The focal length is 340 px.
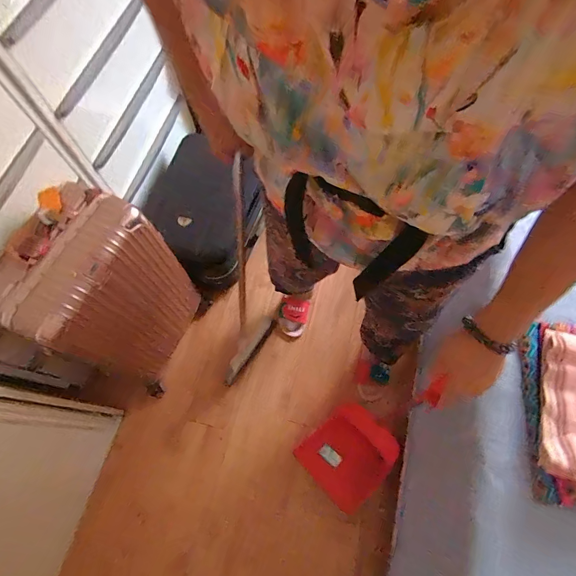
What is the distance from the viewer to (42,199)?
2.841ft

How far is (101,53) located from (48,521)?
1.39 m

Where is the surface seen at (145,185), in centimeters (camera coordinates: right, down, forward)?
(-51.6, -36.0, 132.9)

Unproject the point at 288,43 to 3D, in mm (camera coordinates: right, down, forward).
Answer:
(2, -144, 224)

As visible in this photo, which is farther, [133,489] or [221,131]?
[133,489]

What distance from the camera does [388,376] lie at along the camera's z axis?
1.20 meters

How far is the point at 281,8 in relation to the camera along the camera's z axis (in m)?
0.21

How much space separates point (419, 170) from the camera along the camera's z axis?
254mm

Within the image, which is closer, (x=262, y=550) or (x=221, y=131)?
(x=221, y=131)

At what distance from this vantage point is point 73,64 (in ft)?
3.17

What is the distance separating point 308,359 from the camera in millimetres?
1291

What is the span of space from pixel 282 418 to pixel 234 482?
0.26 metres

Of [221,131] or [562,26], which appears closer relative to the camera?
[562,26]

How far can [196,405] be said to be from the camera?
1.22 meters

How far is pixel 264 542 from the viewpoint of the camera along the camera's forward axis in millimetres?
1007

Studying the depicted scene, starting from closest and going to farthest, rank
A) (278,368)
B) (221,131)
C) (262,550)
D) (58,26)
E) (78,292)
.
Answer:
(221,131) → (78,292) → (58,26) → (262,550) → (278,368)

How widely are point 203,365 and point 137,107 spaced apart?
0.90m

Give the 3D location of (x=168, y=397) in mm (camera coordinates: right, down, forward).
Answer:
(-428, 405, 1229)

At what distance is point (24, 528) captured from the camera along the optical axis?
0.99 m

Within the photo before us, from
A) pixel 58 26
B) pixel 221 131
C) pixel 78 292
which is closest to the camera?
pixel 221 131

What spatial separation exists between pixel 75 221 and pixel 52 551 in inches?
40.50

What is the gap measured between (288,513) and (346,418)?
0.36 metres

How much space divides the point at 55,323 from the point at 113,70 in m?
0.78
